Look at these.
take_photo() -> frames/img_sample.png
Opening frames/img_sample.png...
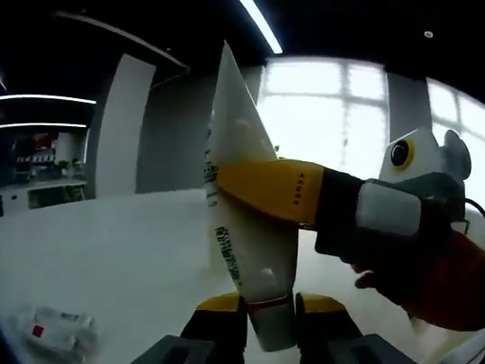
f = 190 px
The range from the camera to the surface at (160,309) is 7 inches.
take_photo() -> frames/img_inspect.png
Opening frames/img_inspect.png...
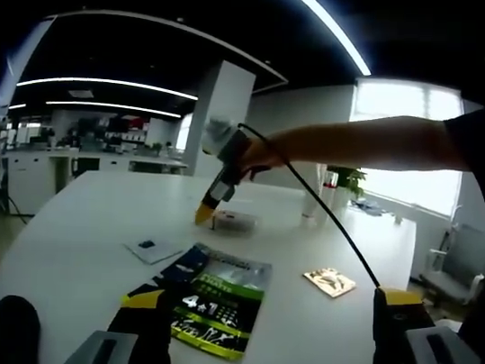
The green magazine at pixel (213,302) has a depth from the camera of 6 inches.
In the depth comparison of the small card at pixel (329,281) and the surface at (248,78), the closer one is the small card at pixel (329,281).
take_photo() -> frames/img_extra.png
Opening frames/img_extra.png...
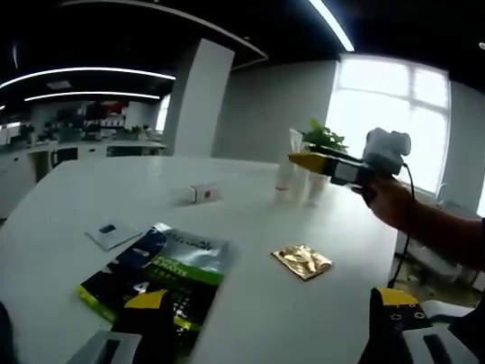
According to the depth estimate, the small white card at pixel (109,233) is 8 inches from the camera.
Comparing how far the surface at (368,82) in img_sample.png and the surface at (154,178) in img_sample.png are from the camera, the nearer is the surface at (368,82) in img_sample.png.
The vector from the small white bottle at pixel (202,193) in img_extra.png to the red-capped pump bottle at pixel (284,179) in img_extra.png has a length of 8 inches.
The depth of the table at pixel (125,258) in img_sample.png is 11 inches.
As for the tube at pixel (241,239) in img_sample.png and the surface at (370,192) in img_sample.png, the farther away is the tube at pixel (241,239) in img_sample.png.
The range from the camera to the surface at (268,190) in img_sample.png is 3 inches.
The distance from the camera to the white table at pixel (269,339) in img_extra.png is 4 inches.
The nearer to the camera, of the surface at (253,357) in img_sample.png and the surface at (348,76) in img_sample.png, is the surface at (253,357) in img_sample.png.
